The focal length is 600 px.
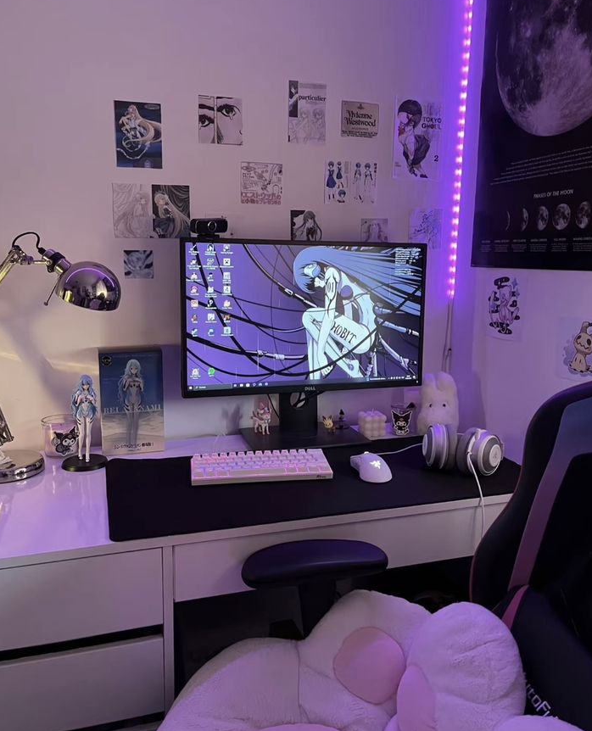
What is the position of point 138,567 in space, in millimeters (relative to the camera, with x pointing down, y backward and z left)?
(362, -1067, 281)

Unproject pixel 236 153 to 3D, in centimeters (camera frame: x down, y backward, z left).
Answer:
(-55, -157, 16)

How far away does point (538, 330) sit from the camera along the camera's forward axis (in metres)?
1.50

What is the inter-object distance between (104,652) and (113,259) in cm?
91

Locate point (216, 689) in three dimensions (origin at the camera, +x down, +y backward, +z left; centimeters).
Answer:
(55, -101, 13)

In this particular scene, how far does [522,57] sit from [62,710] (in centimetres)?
175

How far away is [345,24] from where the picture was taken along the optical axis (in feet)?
5.28

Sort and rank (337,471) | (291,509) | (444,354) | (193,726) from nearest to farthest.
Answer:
(193,726)
(291,509)
(337,471)
(444,354)

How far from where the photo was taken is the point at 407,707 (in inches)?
35.6

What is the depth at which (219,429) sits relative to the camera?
1677 mm

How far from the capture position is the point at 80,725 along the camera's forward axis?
42.9 inches

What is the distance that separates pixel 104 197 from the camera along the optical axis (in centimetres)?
148

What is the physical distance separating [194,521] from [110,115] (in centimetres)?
99

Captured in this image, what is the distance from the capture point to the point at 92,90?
144 cm

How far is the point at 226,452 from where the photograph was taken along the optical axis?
145 cm

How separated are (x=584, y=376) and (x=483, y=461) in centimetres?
30

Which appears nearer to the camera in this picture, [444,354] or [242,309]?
[242,309]

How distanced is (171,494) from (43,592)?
306 mm

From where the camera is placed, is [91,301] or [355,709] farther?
[91,301]

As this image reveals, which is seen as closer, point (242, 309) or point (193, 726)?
point (193, 726)

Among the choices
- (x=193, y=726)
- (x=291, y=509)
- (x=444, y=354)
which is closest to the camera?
(x=193, y=726)

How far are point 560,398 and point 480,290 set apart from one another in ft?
2.96

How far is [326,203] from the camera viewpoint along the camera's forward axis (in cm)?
167
